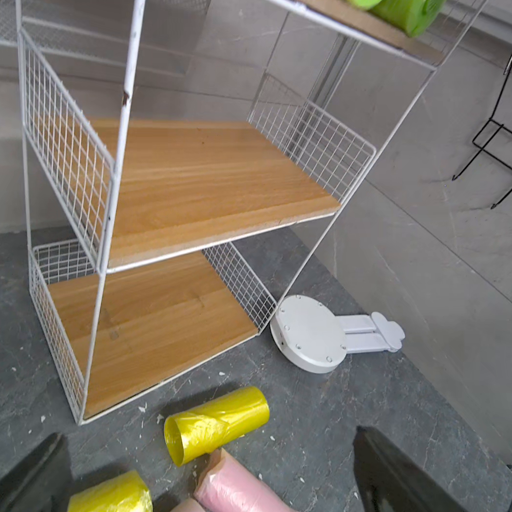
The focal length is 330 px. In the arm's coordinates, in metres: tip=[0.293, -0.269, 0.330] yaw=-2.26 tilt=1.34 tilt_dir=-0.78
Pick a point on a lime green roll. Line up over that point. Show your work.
Lime green roll: pixel (401, 13)
Spot straight below the gripper: below the image
Error right in the image ≈ 0.112 m
Error up in the image ≈ 0.266 m
Image right, in the arm's axes = (cos(yaw), sin(yaw)) = (cos(-2.26), sin(-2.26)) = (-0.636, -0.772)
Image up, in the arm's axes = (-sin(yaw), cos(yaw)) = (0.772, -0.636)
Move = error right × image right + error up × image up = 0.112 × (-0.636, -0.772) + 0.266 × (0.772, -0.636) = (0.134, -0.256) m
Goal = tip + move = (0.293, -0.269) + (0.134, -0.256) = (0.427, -0.525) m
Distance to move = √(0.134² + (-0.256)²) = 0.289 m
Already lined up (within 0.02 m)? 0.289 ≥ 0.02, so no
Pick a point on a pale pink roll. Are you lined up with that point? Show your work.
Pale pink roll: pixel (232, 492)
Spot straight below the gripper: below the image
Error right in the image ≈ 0.116 m
Error up in the image ≈ 0.076 m
Image right, in the arm's axes = (cos(yaw), sin(yaw)) = (cos(-2.26), sin(-2.26)) = (-0.636, -0.772)
Image up, in the arm's axes = (-sin(yaw), cos(yaw)) = (0.772, -0.636)
Move = error right × image right + error up × image up = 0.116 × (-0.636, -0.772) + 0.076 × (0.772, -0.636) = (-0.015, -0.138) m
Goal = tip + move = (0.293, -0.269) + (-0.015, -0.138) = (0.278, -0.407) m
Distance to move = √((-0.015)² + (-0.138)²) = 0.139 m
Lined up (within 0.02 m)? 0.139 ≥ 0.02, so no
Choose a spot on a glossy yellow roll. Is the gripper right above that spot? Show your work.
Glossy yellow roll: pixel (200, 429)
Spot straight below the gripper: below the image
Error right in the image ≈ 0.075 m
Error up in the image ≈ 0.127 m
Image right, in the arm's axes = (cos(yaw), sin(yaw)) = (cos(-2.26), sin(-2.26)) = (-0.636, -0.772)
Image up, in the arm's axes = (-sin(yaw), cos(yaw)) = (0.772, -0.636)
Move = error right × image right + error up × image up = 0.075 × (-0.636, -0.772) + 0.127 × (0.772, -0.636) = (0.050, -0.139) m
Goal = tip + move = (0.293, -0.269) + (0.050, -0.139) = (0.343, -0.408) m
Distance to move = √(0.050² + (-0.139)²) = 0.148 m
Lined up (within 0.02 m)? 0.148 ≥ 0.02, so no
